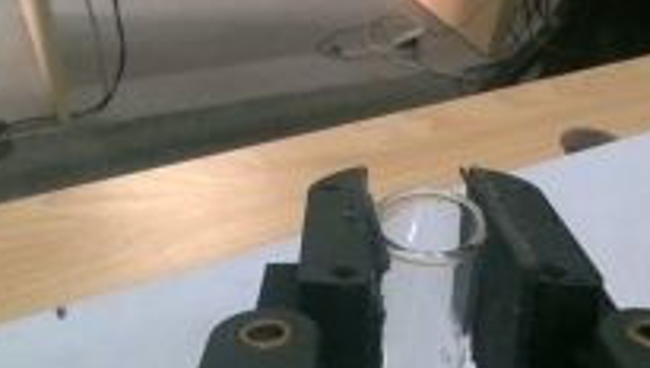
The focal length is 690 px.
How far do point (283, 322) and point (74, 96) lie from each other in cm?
169.6

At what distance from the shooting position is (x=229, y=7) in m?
2.079

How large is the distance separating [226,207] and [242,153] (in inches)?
2.06

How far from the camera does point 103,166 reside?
1.450 meters

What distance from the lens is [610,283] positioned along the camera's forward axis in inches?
13.12

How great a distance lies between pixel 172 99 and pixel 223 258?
1.373 m

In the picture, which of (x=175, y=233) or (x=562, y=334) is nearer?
(x=562, y=334)

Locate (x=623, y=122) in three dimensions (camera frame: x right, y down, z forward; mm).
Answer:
(216, -45, 493)

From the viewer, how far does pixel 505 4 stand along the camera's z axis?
1846mm

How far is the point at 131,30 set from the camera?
6.317 ft

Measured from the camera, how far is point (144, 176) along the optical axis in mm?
400

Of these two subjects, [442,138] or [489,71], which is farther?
[489,71]

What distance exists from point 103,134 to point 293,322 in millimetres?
1549

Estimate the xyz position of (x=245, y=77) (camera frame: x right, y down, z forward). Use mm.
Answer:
(-199, -268, 1774)

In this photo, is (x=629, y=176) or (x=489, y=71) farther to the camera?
(x=489, y=71)

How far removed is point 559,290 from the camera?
7.6 centimetres

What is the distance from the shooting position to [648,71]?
55.8cm
